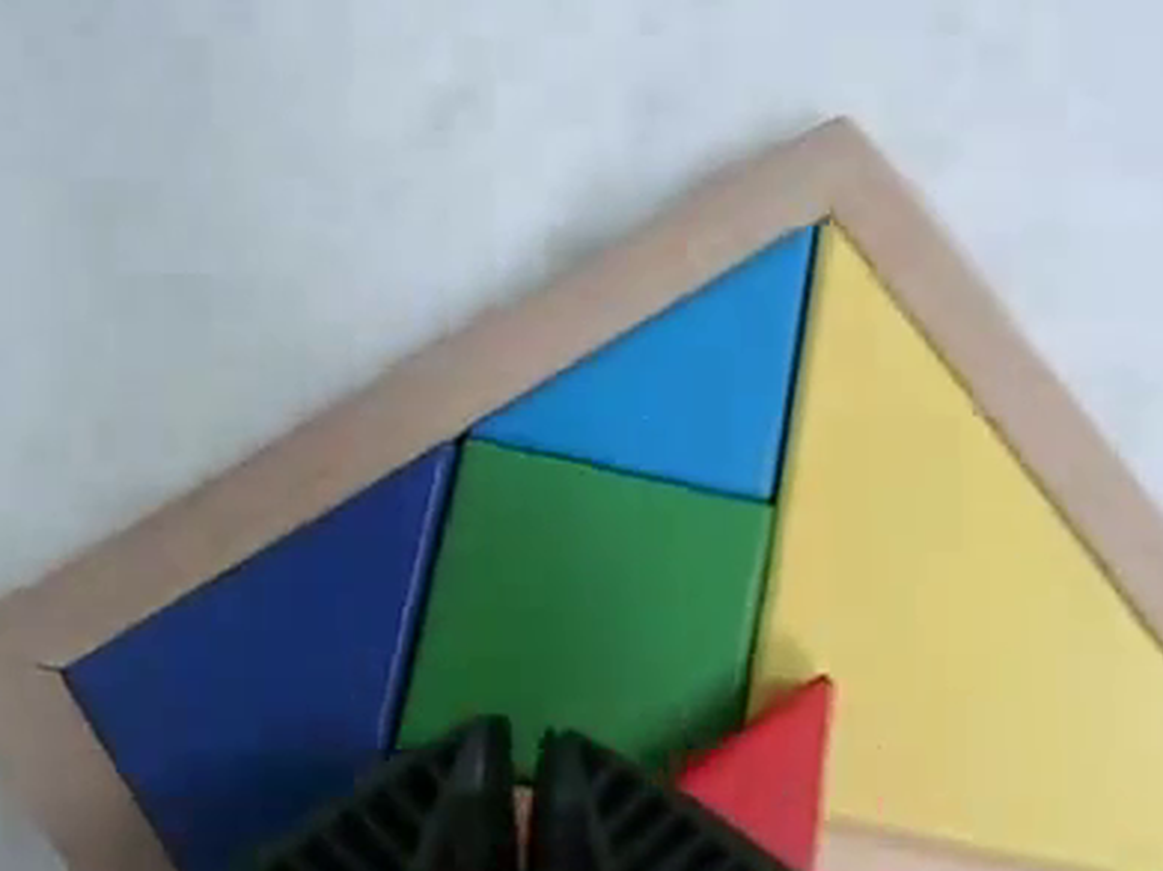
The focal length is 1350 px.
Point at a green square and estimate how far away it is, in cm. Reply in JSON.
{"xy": [590, 604], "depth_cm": 15.5}
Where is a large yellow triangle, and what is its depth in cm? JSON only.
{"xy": [991, 649], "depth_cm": 15.7}
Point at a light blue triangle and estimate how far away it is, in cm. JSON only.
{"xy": [679, 381], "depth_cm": 16.1}
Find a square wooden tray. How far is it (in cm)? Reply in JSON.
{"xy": [278, 486], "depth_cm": 15.9}
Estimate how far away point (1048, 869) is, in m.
0.159
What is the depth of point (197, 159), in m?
0.176
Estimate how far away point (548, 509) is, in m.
0.157
